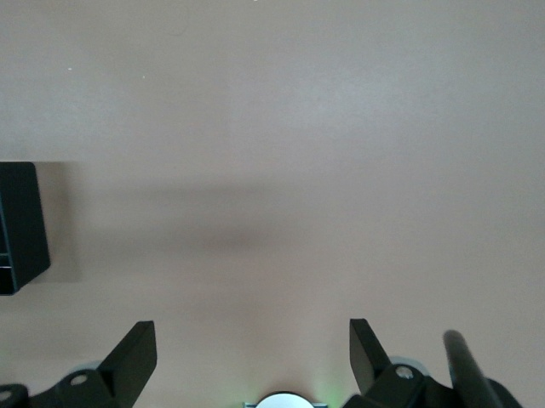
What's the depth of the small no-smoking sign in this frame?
I don't see the small no-smoking sign anywhere in the frame.

Give a pixel on the box, and its distance along the optical axis in inches.
(20, 224), 23 inches

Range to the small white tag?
I'd need a view that shows the small white tag, and this one doesn't.

